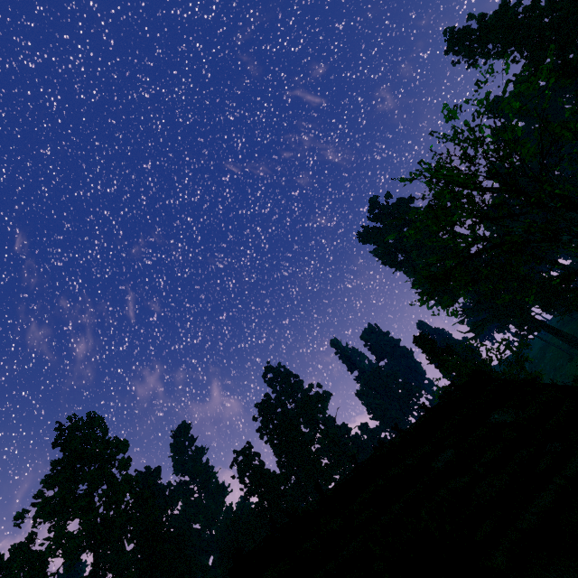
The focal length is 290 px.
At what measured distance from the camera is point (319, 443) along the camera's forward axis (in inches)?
2945

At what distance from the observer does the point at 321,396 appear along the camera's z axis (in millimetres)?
68625

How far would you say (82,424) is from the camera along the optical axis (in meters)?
58.4

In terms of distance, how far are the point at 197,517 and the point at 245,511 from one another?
13.6m

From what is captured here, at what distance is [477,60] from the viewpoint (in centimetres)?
5806

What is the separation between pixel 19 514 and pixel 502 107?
2820 inches

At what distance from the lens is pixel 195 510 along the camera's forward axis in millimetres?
79375

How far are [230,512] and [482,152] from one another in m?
97.8

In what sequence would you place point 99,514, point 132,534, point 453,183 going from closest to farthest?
1. point 453,183
2. point 99,514
3. point 132,534

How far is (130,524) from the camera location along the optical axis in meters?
51.8

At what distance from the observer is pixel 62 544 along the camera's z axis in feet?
128

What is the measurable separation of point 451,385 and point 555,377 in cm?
8375

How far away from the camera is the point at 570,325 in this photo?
254ft

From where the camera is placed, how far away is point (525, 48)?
177ft

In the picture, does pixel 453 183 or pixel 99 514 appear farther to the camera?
pixel 99 514

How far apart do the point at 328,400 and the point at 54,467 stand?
58.1 meters

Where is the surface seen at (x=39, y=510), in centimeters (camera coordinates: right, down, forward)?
(-3702, 3287, 4284)

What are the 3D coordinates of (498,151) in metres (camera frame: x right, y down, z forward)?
(10.90, -7.18, 15.06)

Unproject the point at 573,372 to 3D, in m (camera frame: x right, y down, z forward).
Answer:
(60.33, 17.69, 61.19)

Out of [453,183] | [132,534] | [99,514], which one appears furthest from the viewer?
[132,534]

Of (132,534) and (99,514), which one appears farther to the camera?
(132,534)

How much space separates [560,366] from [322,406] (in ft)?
196
